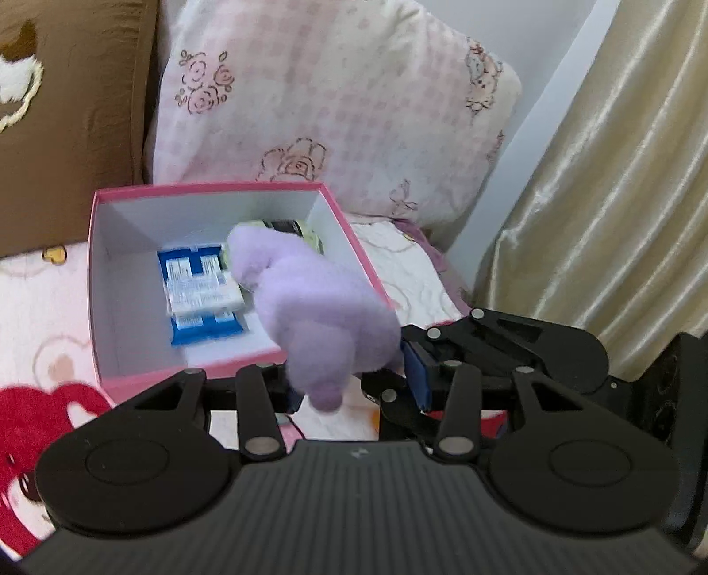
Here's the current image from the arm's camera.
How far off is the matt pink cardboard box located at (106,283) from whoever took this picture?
0.277 metres
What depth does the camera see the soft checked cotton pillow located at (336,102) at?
0.365 metres
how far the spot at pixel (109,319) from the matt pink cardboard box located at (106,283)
0.041 metres
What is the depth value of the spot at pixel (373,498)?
0.050 metres
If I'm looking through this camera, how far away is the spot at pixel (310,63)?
0.310 metres
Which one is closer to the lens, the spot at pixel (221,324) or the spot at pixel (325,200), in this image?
the spot at pixel (221,324)
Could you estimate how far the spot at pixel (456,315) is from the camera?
0.516 metres
